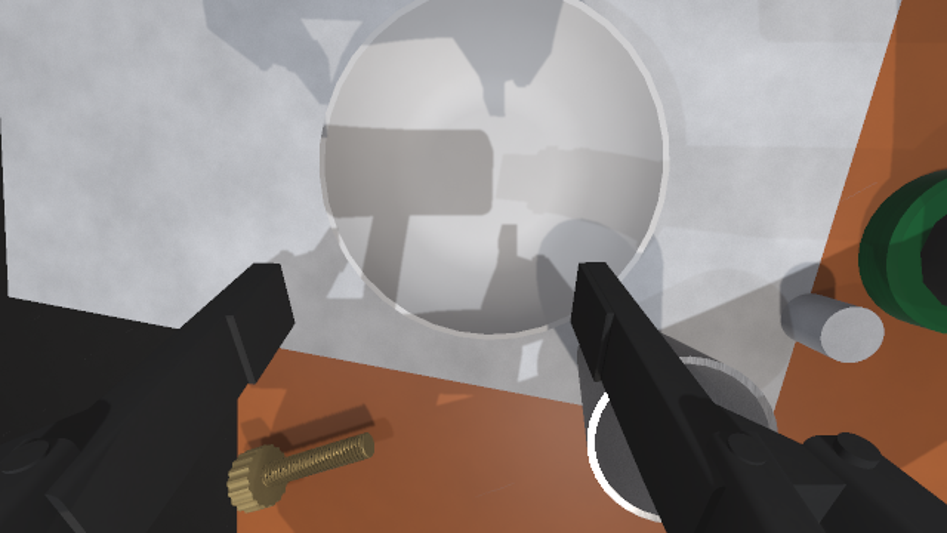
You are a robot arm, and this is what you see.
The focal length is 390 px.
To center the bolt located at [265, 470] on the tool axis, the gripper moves twelve centimetres to the left and eighteen centimetres down.
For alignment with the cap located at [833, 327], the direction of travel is right.
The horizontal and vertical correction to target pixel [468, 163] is one centimetre to the right and zero centimetres up.
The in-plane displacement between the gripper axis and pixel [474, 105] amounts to one centimetre to the right and four centimetres up.
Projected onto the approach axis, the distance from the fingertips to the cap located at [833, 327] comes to seven centimetres.
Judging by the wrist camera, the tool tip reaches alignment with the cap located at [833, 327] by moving down.
